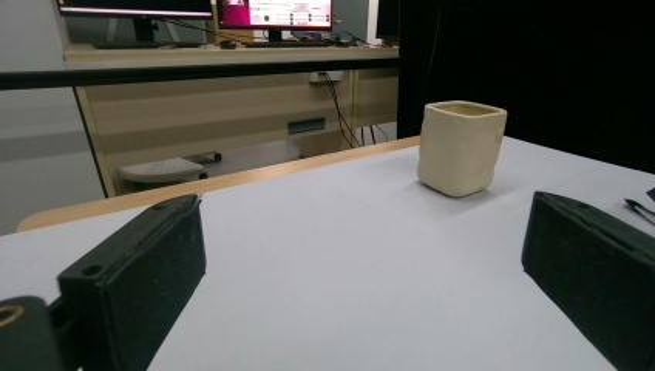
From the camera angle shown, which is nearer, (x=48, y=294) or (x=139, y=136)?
(x=48, y=294)

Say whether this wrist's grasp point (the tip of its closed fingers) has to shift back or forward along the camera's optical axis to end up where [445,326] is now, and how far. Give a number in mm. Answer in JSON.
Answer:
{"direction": "forward", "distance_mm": 130}

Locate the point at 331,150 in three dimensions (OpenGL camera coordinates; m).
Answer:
(0.019, 0.208, -1.999)

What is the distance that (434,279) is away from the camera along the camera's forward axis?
291 millimetres

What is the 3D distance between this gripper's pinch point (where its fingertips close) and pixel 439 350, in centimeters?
16.6

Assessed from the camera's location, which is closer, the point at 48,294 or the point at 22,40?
the point at 48,294

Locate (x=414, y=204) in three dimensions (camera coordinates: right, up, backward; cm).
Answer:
(10.8, -2.4, -41.7)

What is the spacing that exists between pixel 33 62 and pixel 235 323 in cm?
125.2

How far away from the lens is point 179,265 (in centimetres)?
8.0

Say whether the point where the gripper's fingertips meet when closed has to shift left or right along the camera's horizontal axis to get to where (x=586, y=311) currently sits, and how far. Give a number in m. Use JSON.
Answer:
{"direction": "right", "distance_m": 0.049}

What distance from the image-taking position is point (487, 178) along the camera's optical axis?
0.44 m

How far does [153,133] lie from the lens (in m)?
1.34

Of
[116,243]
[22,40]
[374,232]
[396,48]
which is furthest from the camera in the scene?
[396,48]

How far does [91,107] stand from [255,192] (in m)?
1.10

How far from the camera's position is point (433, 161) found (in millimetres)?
435

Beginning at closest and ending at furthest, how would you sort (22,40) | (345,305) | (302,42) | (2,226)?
(345,305) → (22,40) → (2,226) → (302,42)

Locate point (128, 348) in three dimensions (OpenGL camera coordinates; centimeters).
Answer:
(-3.7, -3.0, -6.2)

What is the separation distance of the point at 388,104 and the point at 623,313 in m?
1.96

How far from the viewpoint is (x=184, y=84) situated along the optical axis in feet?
4.35

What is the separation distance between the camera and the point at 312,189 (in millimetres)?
455

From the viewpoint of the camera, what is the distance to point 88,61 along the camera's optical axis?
43.74 inches

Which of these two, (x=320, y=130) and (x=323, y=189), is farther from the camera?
(x=320, y=130)

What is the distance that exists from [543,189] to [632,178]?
16.7cm

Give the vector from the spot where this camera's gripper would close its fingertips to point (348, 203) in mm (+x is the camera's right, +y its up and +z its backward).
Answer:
(16, -15, -308)

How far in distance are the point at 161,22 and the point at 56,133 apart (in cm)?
100.5

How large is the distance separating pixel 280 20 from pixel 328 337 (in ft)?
6.11

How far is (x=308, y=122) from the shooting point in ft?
5.61
